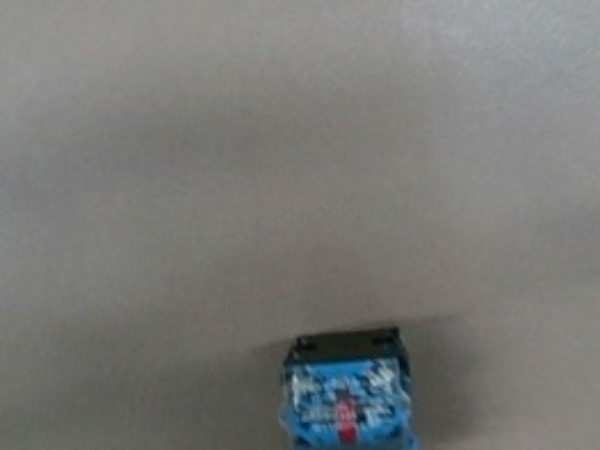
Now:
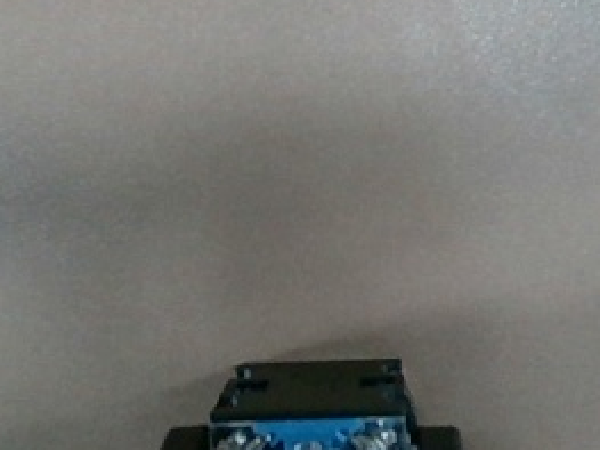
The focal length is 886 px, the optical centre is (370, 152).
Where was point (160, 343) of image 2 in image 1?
[255, 310]
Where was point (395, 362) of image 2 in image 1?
[394, 328]
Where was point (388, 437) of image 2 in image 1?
[388, 371]
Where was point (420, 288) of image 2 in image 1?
[421, 286]
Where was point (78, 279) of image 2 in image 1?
[207, 267]
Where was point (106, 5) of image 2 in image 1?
[234, 98]
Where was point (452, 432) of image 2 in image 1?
on the gripper
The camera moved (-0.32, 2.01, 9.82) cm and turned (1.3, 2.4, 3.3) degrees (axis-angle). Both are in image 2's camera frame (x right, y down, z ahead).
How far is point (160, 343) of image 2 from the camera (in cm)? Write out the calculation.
In image 1: (255, 310)
Lens distortion: small
Without the rotation = (255, 310) rotated by (-1.3, -2.4, -3.3) degrees = (226, 339)
Parallax in x = 226 - 160 = 66 px
Pixels from centre = 226 - 370 = -144 px
Depth = (focal length × move right - pixels from centre × move ahead) / parallax = (886 × (-0.32) - (-144) × 9.82) / 66 = (-283.52 - (-1414.08)) / 66 = 1130.56 / 66 = 17.1 cm
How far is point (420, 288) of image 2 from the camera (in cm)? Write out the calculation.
In image 1: (421, 286)
Lens distortion: small
Without the rotation = (421, 286) rotated by (-1.3, -2.4, -3.3) degrees = (392, 304)
Parallax in x = 392 - 420 = -28 px
Pixels from centre = 392 - 370 = 22 px
Depth = (focal length × move right - pixels from centre × move ahead) / parallax = (886 × (-0.32) - 22 × 9.82) / (-28) = (-283.52 - 216.04) / (-28) = -499.56 / (-28) = 17.8 cm
